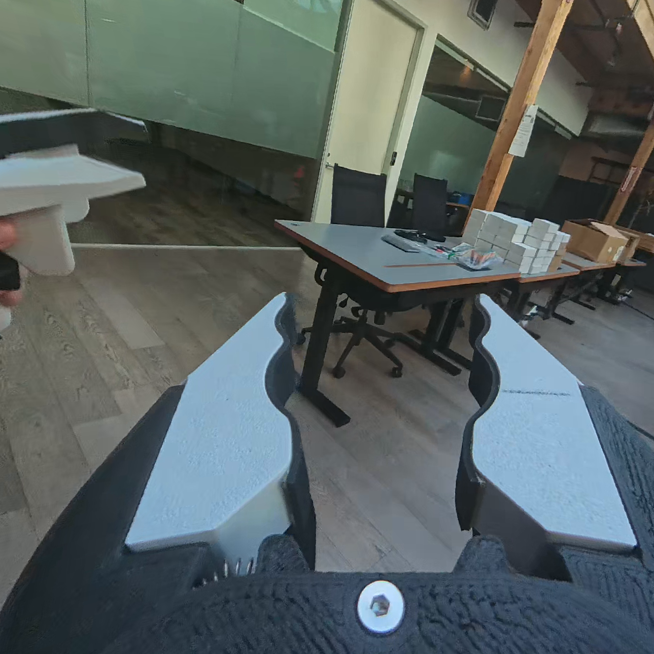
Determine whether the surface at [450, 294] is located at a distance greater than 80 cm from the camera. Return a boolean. True
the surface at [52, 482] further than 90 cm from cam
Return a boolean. True
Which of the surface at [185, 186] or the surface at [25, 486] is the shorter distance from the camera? The surface at [25, 486].
